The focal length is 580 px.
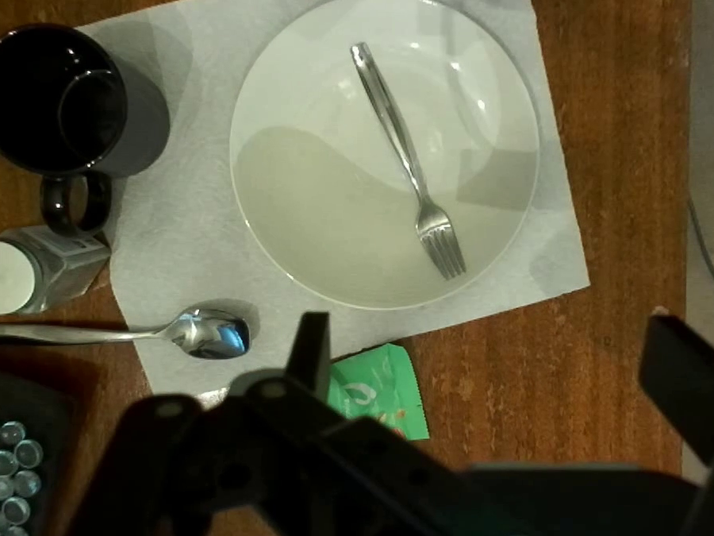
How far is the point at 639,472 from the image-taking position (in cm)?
9.4

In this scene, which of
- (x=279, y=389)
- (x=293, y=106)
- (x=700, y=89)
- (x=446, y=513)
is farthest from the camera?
(x=700, y=89)

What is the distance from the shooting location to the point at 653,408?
1.562 ft

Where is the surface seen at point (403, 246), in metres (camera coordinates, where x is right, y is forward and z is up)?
(0.035, 0.439, 0.016)

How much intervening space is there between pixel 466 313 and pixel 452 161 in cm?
11.8

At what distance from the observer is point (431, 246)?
1.423 feet

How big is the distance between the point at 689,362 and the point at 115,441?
0.123 meters

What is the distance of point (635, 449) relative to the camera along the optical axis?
0.480 m

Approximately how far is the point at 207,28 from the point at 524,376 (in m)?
0.357

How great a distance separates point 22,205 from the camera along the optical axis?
42.6cm

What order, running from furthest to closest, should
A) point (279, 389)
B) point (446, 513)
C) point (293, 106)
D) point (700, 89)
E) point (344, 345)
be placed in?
point (700, 89)
point (344, 345)
point (293, 106)
point (279, 389)
point (446, 513)

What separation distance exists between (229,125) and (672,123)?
339 millimetres

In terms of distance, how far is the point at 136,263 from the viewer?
0.429m

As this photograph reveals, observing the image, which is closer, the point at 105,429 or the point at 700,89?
the point at 105,429

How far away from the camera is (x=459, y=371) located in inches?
18.19

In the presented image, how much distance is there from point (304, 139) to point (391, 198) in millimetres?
77

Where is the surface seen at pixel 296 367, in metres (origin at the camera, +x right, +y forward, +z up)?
(-0.013, 0.127, -0.022)

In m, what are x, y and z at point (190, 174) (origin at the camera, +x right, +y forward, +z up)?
(-0.121, 0.427, 0.068)

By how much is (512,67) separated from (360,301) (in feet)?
0.647

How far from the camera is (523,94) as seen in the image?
0.412 metres

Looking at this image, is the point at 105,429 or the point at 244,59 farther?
the point at 105,429

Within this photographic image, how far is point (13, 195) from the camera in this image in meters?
0.425
